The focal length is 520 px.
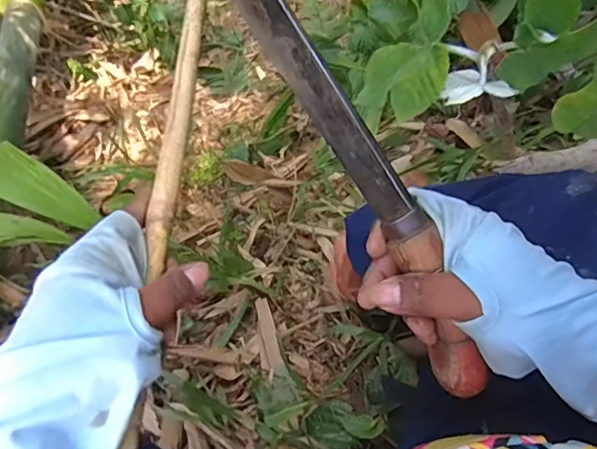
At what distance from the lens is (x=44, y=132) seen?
5.453 feet

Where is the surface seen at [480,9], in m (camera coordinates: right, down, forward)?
(0.309, -0.363, 0.849)

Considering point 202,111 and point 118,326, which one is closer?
point 118,326

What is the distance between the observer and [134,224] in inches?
13.03

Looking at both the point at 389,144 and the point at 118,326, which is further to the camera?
the point at 389,144

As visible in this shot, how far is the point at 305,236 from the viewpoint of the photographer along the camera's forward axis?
0.916 m

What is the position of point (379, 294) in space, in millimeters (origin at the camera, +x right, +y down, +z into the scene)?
(49, 41, 306)

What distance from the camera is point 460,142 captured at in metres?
0.944

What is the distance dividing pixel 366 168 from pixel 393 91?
6.9 centimetres

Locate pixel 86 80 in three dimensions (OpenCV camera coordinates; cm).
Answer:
(-69.1, -47.7, 174.6)

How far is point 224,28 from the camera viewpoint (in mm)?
2463

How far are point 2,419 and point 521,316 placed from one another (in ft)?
0.839

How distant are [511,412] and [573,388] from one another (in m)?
0.082

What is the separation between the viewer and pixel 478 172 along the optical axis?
2.950 feet

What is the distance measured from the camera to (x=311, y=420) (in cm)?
56.0

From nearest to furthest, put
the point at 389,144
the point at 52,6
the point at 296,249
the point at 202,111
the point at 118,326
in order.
the point at 118,326, the point at 296,249, the point at 389,144, the point at 202,111, the point at 52,6

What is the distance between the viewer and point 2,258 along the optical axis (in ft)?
2.998

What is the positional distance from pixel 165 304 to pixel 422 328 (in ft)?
0.498

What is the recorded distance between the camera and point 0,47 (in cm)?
126.9

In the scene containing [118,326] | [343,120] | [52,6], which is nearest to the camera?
[118,326]

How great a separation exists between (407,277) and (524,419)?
0.546ft

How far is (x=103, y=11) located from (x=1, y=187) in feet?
6.756

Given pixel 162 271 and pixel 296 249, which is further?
pixel 296 249
